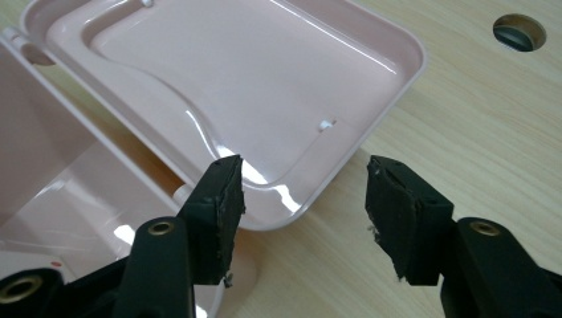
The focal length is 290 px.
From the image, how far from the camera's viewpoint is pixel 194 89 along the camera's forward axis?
184 mm

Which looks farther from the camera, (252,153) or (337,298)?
(337,298)

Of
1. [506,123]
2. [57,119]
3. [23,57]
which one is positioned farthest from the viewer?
[506,123]

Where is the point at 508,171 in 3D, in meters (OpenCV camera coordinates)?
(0.196, 0.010, 0.245)

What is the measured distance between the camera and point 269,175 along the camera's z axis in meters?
0.157

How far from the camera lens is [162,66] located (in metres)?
0.193

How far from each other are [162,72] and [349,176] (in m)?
0.169

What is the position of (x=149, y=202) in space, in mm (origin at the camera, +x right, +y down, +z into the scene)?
(-116, 38, 254)

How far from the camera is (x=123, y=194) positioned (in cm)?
25.9

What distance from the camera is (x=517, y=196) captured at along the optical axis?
238 millimetres

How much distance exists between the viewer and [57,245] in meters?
0.247

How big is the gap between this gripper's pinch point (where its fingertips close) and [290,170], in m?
0.037

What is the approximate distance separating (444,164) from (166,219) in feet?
0.817

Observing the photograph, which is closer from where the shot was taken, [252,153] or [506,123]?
[252,153]

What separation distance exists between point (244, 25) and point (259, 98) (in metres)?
0.065

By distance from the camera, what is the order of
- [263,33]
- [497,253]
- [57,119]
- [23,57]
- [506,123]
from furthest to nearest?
[506,123], [57,119], [263,33], [23,57], [497,253]

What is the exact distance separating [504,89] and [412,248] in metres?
0.284

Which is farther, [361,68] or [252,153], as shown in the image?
[361,68]

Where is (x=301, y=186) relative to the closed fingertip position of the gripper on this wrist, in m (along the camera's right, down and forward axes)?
(0.002, 0.005, 0.030)

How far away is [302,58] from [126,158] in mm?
127

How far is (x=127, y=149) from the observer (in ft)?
0.893

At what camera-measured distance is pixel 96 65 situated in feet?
0.584

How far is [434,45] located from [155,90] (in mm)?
274

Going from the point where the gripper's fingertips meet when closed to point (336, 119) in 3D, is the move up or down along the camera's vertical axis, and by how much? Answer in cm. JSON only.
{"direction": "up", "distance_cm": 3.1}

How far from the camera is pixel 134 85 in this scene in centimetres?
17.3

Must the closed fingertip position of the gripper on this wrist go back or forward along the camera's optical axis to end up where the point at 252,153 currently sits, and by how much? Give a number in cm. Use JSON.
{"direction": "forward", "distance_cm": 5.2}

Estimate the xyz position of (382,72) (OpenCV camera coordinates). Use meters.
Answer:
(0.067, -0.057, 0.186)
